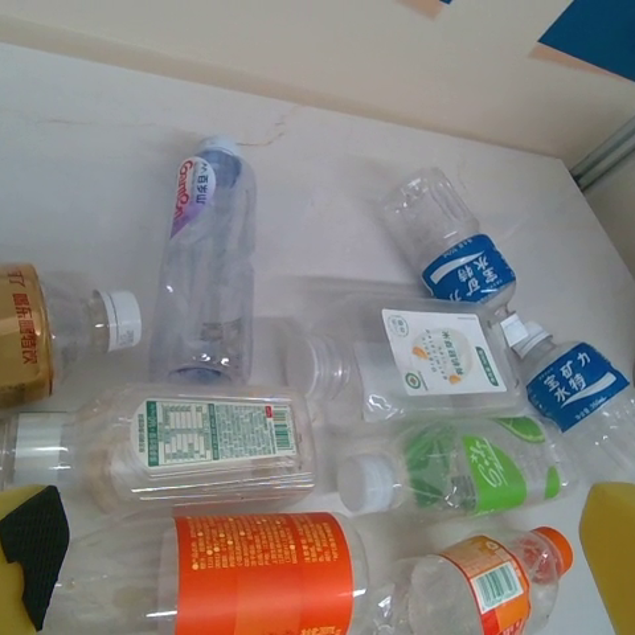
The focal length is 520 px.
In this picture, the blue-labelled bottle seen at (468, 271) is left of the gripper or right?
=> right
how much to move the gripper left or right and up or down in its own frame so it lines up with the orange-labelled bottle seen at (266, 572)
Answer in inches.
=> left: 0.8 / down: 4.6
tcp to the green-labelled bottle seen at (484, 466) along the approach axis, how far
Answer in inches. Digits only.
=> 6.6
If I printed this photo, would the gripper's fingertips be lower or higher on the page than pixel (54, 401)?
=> Lower.
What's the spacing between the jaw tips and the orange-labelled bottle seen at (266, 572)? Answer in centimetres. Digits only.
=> 14.1
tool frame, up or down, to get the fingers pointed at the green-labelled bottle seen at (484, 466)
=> down
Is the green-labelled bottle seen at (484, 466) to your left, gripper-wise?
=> No.
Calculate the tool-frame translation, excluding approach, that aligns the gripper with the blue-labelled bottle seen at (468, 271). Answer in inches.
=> right: 4.5 / down: 2.7
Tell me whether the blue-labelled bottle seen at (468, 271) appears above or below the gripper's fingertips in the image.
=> Above.
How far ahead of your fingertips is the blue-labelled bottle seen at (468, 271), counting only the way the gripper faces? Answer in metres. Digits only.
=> 0.305
